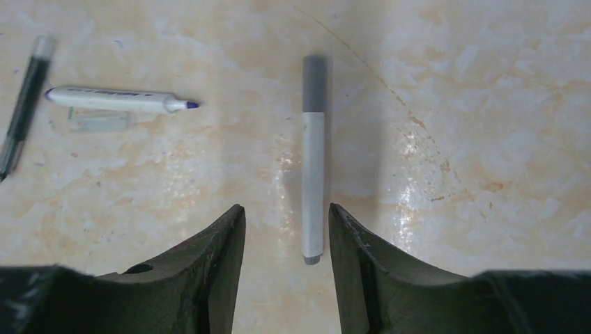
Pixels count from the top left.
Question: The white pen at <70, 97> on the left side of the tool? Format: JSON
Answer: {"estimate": true}

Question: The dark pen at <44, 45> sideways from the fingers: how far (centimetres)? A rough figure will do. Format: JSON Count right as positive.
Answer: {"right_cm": -17}

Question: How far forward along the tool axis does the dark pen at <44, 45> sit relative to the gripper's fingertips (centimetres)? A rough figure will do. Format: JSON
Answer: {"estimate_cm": 12}

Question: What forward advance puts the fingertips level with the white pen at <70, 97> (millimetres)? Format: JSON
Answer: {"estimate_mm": 88}

